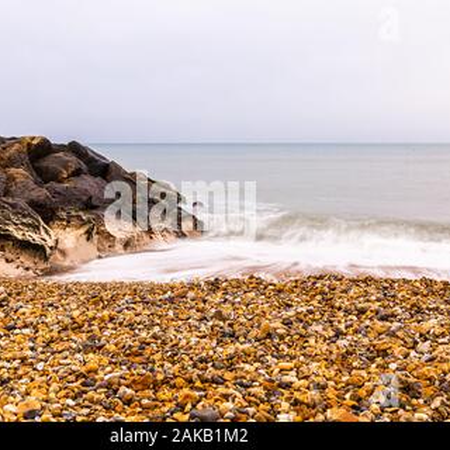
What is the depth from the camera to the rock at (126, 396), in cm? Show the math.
Edge pixels: (117, 391), (134, 399)
Actual span across the view ~ 14.7 cm
Span in pixels = sqrt((134 - 117)**2 + (399 - 391)**2) = 19 px
Focal length ~ 590 px
Distance = focal length * actual span / span in pixels = 590 * 14.7 / 19 = 456.5 cm
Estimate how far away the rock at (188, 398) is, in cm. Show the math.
Edge pixels: (178, 398), (199, 398)
Actual span across the view ~ 16.2 cm
Span in pixels = 199 - 178 = 21 px
Distance = focal length * actual span / span in pixels = 590 * 16.2 / 21 = 455.1 cm
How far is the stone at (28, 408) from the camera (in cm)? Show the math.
Edge pixels: (17, 406), (41, 406)
Actual span across the view ~ 17.2 cm
Span in pixels = 41 - 17 = 24 px
Distance = focal length * actual span / span in pixels = 590 * 17.2 / 24 = 422.8 cm
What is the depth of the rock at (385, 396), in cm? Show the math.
Edge pixels: (370, 397), (399, 397)
Actual span across the view ~ 21.4 cm
Span in pixels = 399 - 370 = 29 px
Distance = focal length * actual span / span in pixels = 590 * 21.4 / 29 = 435.4 cm
